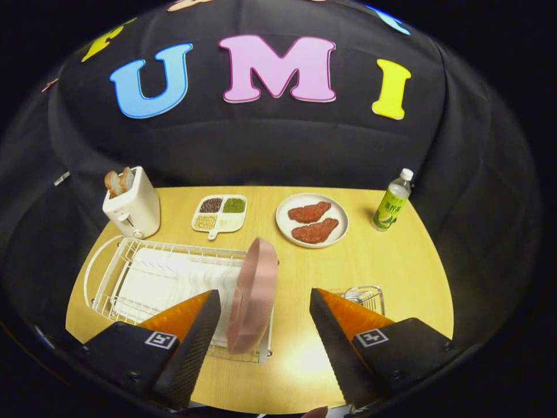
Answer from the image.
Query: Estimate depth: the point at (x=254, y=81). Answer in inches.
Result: 17.8 inches.
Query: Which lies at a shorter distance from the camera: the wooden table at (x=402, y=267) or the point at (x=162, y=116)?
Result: The wooden table at (x=402, y=267).
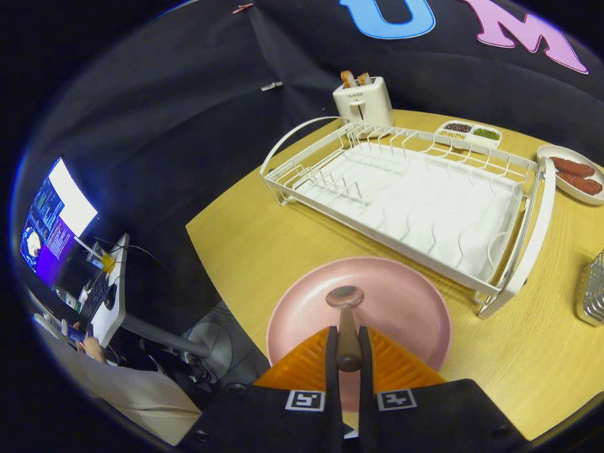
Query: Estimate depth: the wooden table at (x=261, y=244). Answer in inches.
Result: 15.7 inches.
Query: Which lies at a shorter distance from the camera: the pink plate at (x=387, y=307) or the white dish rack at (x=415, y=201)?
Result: The pink plate.
